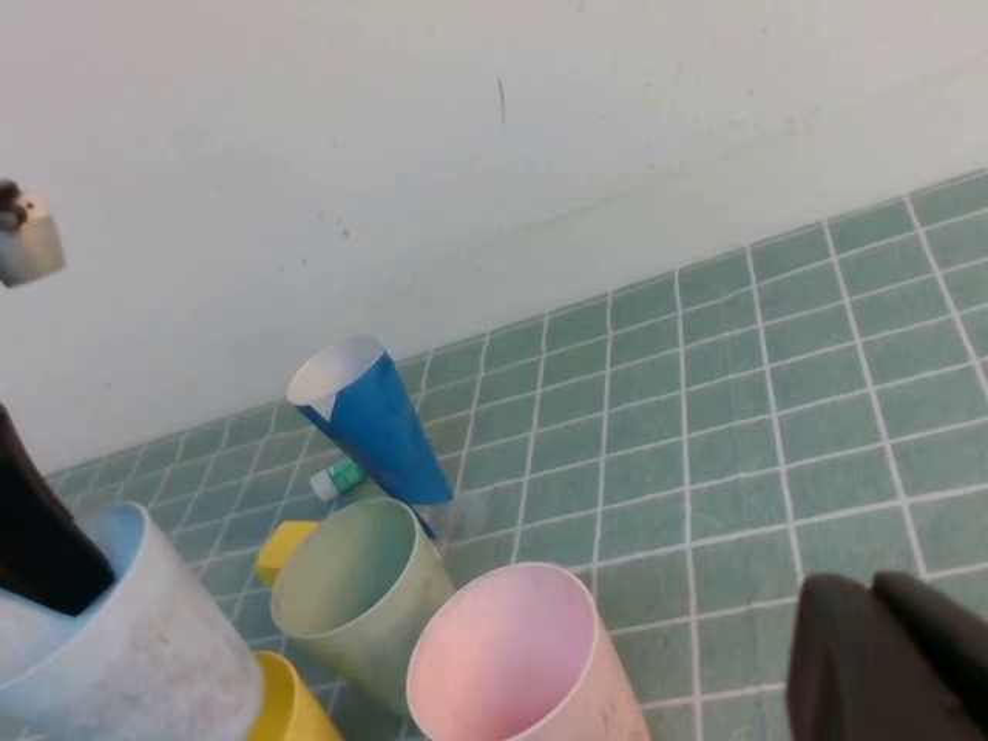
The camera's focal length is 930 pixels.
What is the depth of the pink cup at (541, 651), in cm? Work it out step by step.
True size ≈ 7.9 cm
Edge pixels: (412, 651), (615, 651)
Apparent size = 615 - 412 = 203 px
Depth = focal length · true size / apparent size = 930 · 7.9 / 203 = 36.2 cm
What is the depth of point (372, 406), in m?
0.480
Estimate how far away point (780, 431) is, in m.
0.495
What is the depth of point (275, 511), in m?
0.660
